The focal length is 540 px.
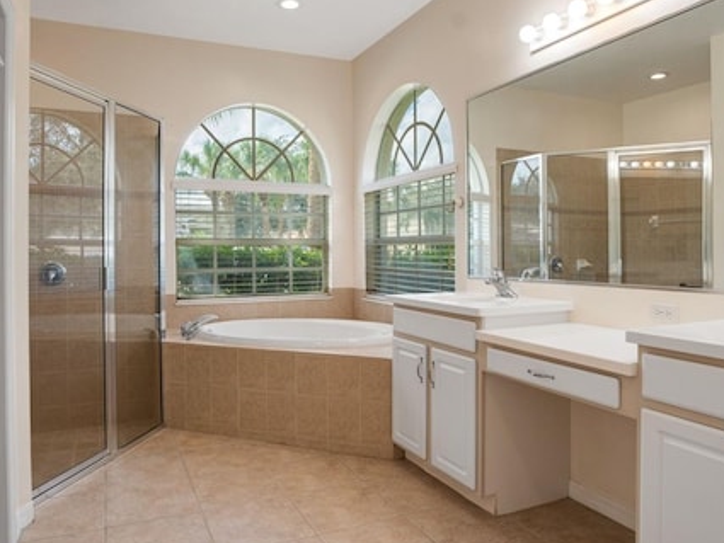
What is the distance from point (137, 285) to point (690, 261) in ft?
9.18

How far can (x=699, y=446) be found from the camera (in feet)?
4.72

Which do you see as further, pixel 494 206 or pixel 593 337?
pixel 494 206

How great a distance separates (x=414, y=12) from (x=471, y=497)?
2.93m

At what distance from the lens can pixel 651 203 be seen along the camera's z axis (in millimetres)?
2153

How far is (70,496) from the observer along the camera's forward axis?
2.45 m

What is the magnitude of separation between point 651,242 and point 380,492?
1.57 metres

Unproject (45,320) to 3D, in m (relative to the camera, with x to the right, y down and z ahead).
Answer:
(-1.44, 0.22, 2.41)

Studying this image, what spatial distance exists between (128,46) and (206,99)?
639 millimetres

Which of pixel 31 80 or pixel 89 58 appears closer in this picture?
pixel 31 80

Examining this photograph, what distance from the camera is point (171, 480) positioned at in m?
2.63

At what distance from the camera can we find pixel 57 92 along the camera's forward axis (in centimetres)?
246

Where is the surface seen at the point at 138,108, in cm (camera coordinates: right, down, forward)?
(-148, -108, 348)

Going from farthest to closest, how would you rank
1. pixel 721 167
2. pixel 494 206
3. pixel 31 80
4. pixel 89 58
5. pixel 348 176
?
pixel 348 176 → pixel 89 58 → pixel 494 206 → pixel 31 80 → pixel 721 167

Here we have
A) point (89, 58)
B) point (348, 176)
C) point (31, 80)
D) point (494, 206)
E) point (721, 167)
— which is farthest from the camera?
point (348, 176)

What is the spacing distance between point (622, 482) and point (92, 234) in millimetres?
2688

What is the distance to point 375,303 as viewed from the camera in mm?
4230

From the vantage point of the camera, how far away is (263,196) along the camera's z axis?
14.2 feet

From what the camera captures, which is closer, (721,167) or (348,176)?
(721,167)

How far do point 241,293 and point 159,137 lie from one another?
1.37 m

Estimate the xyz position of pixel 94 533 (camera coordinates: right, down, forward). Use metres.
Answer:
(-1.05, 1.03, 2.14)

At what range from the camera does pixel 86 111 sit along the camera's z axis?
2668 millimetres

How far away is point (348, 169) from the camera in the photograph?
4.54 m
